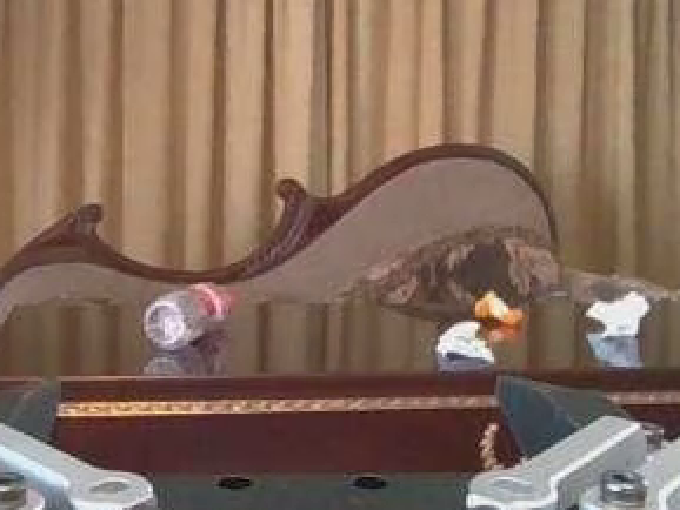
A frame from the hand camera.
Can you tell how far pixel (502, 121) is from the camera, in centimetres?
339.4 centimetres.
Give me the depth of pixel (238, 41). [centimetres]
307.6 centimetres.
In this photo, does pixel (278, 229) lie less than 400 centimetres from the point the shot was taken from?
Yes.
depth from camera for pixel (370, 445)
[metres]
1.058 metres.
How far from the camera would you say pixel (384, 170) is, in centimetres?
273.0 centimetres.
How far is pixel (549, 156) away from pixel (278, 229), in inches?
49.7 inches.
